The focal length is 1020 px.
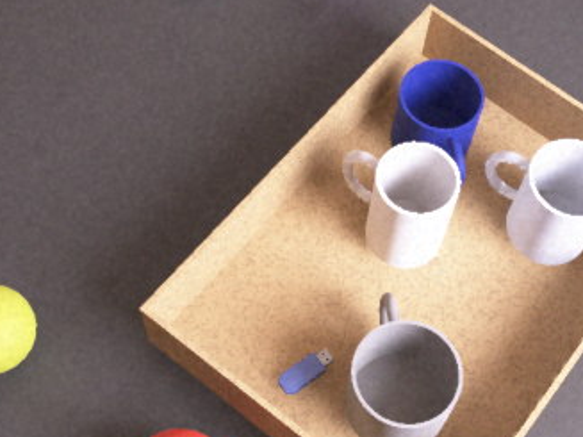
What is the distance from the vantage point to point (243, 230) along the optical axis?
0.91m

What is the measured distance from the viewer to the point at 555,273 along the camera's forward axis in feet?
3.04

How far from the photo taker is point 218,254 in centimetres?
88.7

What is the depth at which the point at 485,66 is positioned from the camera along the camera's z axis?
3.188 ft

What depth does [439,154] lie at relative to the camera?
86.1 centimetres

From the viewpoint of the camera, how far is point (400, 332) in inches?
32.82

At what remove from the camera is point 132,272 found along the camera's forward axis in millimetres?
921

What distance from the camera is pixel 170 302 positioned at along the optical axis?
0.86 m
